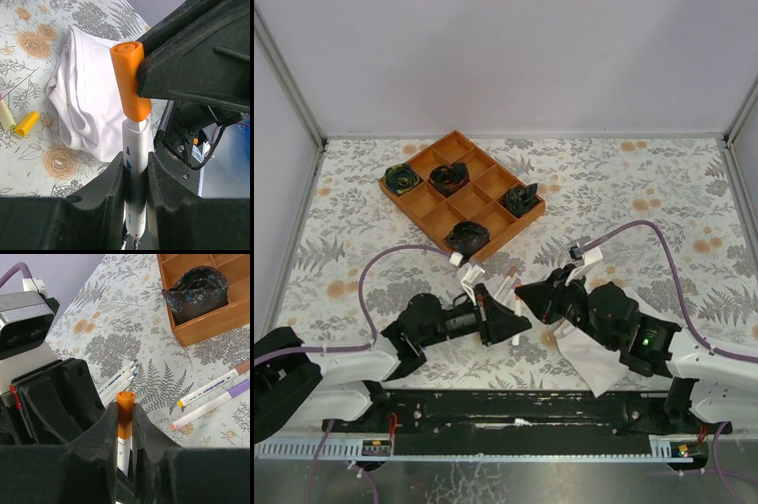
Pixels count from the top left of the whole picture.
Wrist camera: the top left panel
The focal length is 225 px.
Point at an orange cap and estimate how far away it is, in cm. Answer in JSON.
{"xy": [129, 78], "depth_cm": 8.3}
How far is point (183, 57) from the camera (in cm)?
8.2
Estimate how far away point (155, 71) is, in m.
0.080
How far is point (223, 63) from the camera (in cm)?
9.7
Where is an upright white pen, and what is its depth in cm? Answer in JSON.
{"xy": [137, 141], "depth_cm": 9.9}
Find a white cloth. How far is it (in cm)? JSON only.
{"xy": [84, 99], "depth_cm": 30.0}
